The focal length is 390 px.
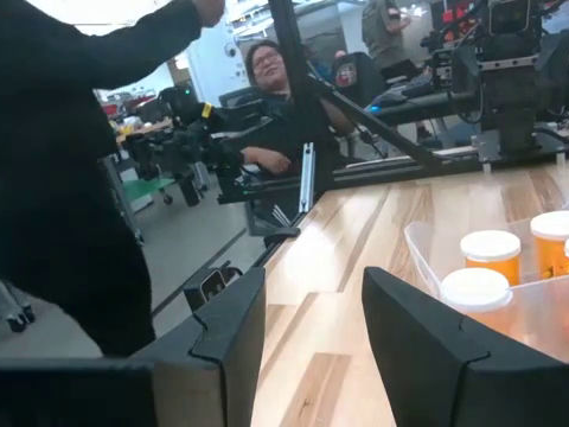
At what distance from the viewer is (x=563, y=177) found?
58.1 centimetres

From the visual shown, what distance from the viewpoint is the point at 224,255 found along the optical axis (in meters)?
2.85

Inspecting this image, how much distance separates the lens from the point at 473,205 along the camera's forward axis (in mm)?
575

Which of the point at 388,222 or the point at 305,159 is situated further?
the point at 305,159

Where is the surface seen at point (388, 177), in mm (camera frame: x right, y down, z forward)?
(207, -72, 775)

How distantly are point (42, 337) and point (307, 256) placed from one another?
255.8cm

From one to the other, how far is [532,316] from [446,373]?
23.9 centimetres

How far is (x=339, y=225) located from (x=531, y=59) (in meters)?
0.35

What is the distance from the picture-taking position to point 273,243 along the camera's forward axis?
2.132 feet

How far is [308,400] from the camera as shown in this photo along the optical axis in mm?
319

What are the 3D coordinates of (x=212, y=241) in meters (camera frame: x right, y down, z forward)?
(-0.597, 0.232, 3.200)

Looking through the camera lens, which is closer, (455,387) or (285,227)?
(455,387)

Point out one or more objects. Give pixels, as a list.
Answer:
- person (42, 178)

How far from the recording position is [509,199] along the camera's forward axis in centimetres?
55.9

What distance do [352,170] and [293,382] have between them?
57.0cm

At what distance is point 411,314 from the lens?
7.5cm

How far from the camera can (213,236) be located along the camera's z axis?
3281 millimetres

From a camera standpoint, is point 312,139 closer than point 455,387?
No
